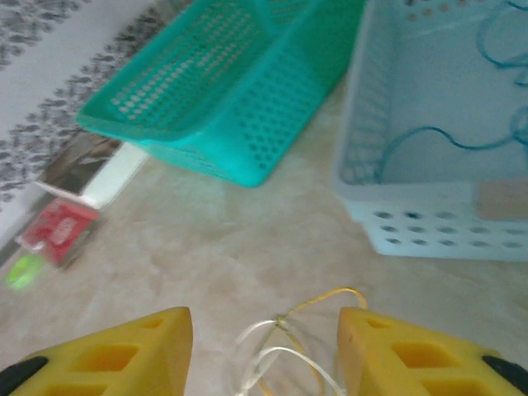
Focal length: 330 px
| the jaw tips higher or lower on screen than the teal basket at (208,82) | Lower. |
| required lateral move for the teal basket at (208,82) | Left. |
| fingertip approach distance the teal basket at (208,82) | 43 cm. |
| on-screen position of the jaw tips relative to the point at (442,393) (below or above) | Above. |
